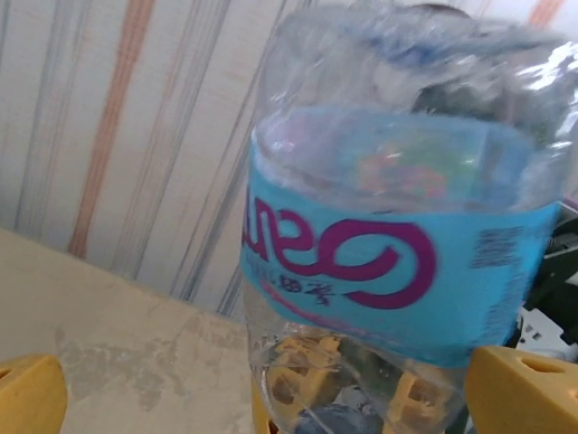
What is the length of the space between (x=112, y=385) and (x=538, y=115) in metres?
0.587

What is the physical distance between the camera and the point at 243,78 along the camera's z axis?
0.654 m

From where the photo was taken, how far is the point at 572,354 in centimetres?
46.6

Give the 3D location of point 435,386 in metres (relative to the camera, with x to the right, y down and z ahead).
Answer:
(0.036, 0.042, 0.110)

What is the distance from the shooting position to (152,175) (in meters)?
0.720

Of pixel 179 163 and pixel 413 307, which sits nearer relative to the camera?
pixel 413 307

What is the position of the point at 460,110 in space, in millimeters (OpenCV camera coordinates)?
(31, -20, 82)

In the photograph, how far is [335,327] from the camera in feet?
0.348

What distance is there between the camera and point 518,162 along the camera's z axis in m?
0.083

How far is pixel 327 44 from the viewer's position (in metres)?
0.091

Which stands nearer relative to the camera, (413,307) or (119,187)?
(413,307)

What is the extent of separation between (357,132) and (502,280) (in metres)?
0.042

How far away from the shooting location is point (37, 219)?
0.762 metres

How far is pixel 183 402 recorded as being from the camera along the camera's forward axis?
572 mm

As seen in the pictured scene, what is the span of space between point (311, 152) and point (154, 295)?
68.5 cm

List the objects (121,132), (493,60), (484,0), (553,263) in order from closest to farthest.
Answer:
(493,60) < (553,263) < (484,0) < (121,132)

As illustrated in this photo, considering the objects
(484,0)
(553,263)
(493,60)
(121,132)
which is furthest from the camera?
(121,132)

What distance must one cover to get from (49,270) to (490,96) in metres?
0.722

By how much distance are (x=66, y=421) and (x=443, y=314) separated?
52.4 cm

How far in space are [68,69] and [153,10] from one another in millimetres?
168

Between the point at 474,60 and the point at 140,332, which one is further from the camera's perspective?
the point at 140,332

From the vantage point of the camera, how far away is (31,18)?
2.043 ft

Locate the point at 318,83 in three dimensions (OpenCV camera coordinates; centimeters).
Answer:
(0.6, -2.8, 9.2)
